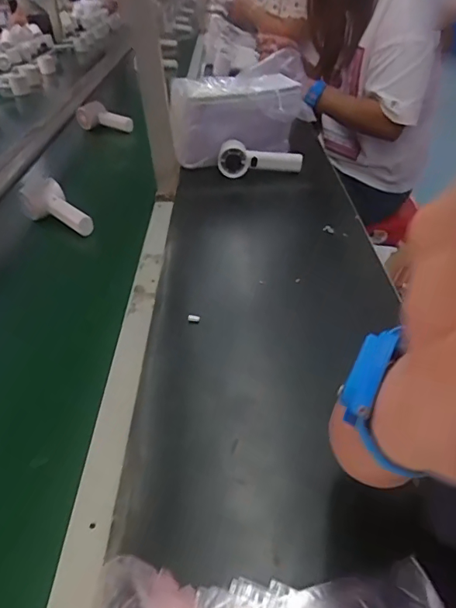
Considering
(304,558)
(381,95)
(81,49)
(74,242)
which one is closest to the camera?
(304,558)

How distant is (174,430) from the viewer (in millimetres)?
445

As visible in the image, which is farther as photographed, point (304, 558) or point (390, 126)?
point (390, 126)

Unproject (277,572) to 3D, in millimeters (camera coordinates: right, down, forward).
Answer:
(35, 189, 339)

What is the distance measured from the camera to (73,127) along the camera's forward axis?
1.168 metres

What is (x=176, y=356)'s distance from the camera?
518 mm

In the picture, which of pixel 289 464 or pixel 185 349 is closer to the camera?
pixel 289 464

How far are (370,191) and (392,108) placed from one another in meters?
0.245

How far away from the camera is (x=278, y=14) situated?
5.599ft

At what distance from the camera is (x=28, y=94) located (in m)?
1.471

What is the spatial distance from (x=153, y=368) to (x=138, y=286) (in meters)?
0.154

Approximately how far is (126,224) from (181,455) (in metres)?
0.435

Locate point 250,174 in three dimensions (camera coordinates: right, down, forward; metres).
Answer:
(0.040, -0.237, 0.879)

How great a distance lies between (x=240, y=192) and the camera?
2.873ft

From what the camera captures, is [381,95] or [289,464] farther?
[381,95]

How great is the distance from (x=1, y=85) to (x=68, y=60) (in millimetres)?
651

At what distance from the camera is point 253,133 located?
0.884 metres

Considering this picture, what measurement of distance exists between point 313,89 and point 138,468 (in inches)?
34.42

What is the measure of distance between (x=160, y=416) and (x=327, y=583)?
199 mm

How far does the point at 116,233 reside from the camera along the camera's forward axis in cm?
74.6

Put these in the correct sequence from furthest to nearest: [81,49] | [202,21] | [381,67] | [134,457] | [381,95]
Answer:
[202,21] → [81,49] → [381,67] → [381,95] → [134,457]

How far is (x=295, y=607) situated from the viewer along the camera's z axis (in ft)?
1.042

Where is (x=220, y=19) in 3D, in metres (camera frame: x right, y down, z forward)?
(-0.030, -1.172, 1.978)
